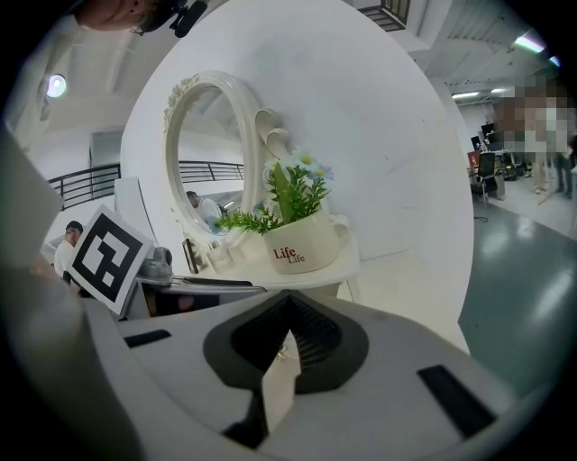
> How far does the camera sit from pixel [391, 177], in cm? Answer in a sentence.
From the viewpoint of this photo, pixel [391, 177] is 22.9 cm away.
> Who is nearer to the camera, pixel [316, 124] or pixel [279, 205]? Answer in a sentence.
Between pixel [316, 124] and pixel [279, 205], the one that comes first in depth is pixel [279, 205].
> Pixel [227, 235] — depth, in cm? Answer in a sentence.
The depth of pixel [227, 235] is 40.0 cm.
